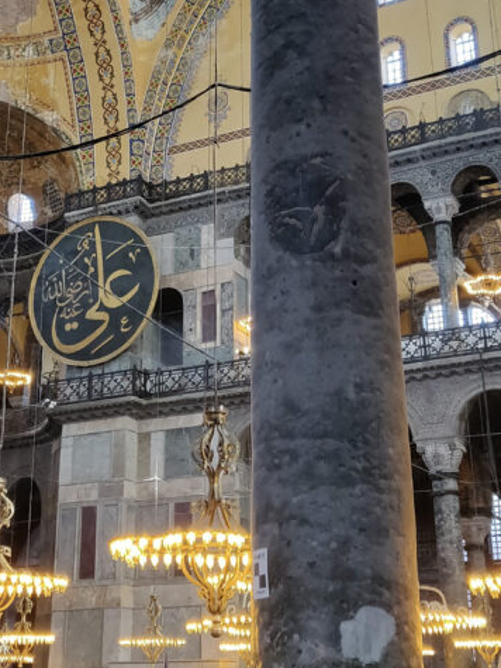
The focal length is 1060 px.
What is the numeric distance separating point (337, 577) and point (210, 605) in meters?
4.92

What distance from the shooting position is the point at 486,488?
20032 mm

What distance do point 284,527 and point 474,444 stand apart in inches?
683

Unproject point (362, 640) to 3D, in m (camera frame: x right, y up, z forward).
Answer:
(0.28, -0.75, 2.73)

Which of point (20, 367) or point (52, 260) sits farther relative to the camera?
point (20, 367)

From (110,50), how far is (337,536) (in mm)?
16008

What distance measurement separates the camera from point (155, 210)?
682 inches

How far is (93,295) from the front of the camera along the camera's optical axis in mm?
15765

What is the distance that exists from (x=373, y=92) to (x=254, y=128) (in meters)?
0.39

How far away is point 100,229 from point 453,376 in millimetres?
5585

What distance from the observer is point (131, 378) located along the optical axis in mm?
16206

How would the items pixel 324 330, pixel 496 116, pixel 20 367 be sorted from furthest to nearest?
1. pixel 20 367
2. pixel 496 116
3. pixel 324 330

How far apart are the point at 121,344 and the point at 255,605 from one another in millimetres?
12588

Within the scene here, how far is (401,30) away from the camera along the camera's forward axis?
53.6 feet

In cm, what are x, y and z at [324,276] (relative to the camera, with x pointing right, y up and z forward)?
(21, 16, 300)

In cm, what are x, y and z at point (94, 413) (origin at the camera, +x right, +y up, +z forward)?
(-236, -119, 1637)

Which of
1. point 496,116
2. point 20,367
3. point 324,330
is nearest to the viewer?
point 324,330

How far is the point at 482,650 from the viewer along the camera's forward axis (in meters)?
14.6

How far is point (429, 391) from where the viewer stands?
14996 mm

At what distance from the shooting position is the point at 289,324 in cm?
300

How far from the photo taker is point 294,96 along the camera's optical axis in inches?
125

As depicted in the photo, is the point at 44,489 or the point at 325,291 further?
the point at 44,489

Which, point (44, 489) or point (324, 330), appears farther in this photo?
point (44, 489)
